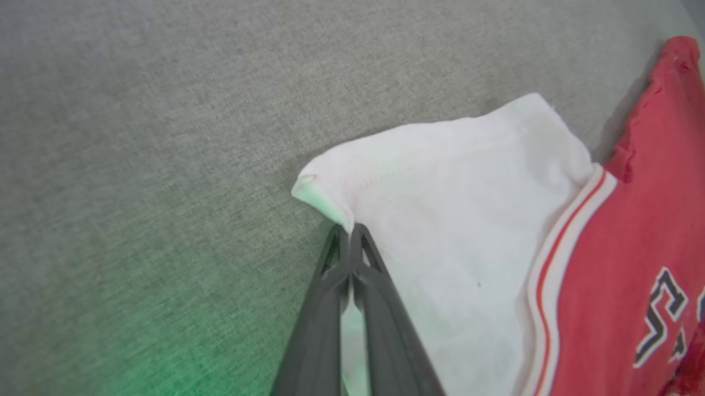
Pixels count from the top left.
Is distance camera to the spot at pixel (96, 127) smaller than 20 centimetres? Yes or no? Yes
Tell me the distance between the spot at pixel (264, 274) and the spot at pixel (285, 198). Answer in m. 0.035 metres
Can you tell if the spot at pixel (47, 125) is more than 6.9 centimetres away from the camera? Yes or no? Yes
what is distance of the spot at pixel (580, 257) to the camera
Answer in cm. 15.5 centimetres
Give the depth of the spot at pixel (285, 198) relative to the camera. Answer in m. 0.128 metres
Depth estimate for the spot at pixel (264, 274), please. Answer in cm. 11.8 centimetres
